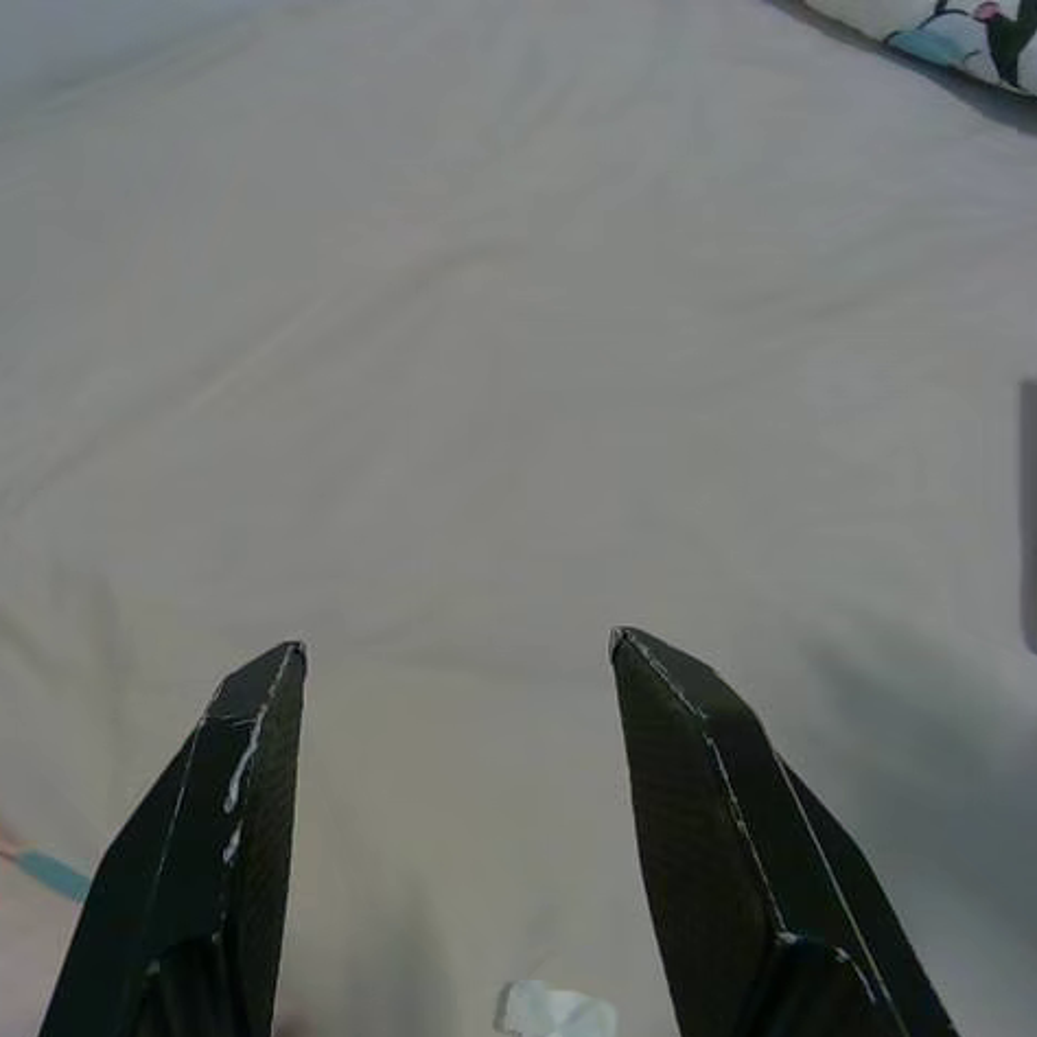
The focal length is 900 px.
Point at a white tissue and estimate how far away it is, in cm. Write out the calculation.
Pixel: (541, 1016)
Edges: (502, 1015), (615, 1015)
Span in the image = 615 - 502 = 113 px
True span ≈ 3.5 cm
Depth = focal length * true span / span in the image = 900 * 3.5 / 113 = 27.9 cm
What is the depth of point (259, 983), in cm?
8.0
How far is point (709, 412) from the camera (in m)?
0.415
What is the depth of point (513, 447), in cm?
42.3
